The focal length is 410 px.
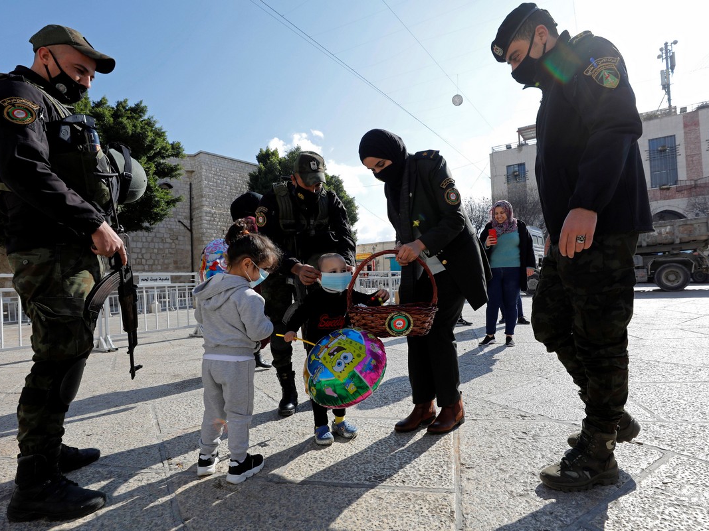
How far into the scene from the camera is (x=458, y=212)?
2444 millimetres

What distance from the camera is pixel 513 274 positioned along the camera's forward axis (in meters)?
5.33

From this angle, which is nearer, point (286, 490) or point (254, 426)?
point (286, 490)

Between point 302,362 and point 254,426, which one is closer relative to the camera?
point 254,426

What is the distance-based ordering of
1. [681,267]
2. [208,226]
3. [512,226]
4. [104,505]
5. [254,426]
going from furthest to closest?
[208,226] > [681,267] > [512,226] > [254,426] > [104,505]

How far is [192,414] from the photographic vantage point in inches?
113

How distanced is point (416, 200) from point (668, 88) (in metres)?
50.5

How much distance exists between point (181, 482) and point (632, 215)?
7.62ft

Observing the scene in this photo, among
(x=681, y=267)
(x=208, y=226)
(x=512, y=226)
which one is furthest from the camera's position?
(x=208, y=226)

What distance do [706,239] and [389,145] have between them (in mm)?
14511

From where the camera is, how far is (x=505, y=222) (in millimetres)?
5468

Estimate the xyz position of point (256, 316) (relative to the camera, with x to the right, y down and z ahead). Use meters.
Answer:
(-0.48, 0.25, 1.99)

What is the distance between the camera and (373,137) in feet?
8.36

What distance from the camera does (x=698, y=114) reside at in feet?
110

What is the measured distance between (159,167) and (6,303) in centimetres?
891

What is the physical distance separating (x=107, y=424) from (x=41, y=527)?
1201 millimetres

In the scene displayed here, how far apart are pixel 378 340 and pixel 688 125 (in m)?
43.3

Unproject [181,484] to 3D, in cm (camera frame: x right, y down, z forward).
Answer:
(-80, 101, 187)

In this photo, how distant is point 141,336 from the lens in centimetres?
744

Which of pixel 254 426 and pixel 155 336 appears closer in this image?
pixel 254 426

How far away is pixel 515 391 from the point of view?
3.08 metres

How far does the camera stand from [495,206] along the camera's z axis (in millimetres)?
5540

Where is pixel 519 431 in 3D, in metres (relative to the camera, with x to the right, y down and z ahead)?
(0.92, 0.93, 2.29)
